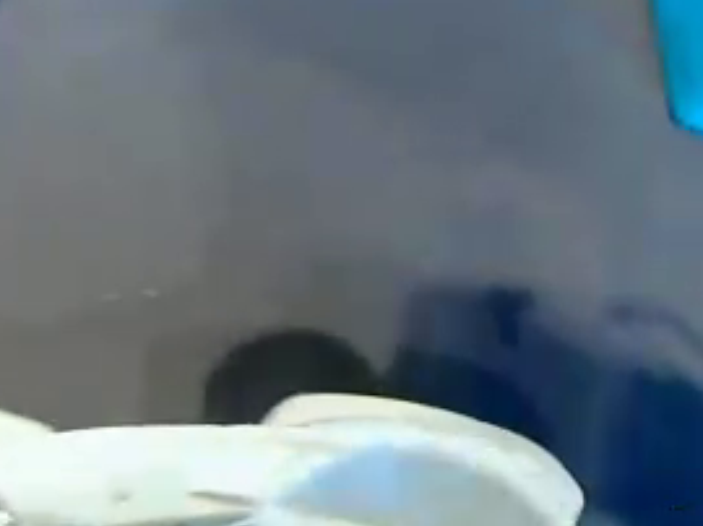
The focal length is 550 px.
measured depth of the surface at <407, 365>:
225 mm
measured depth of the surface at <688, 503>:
233 mm
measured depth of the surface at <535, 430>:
228 mm
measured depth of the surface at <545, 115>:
270 mm
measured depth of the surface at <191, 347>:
211 mm
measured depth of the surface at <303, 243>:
230 mm
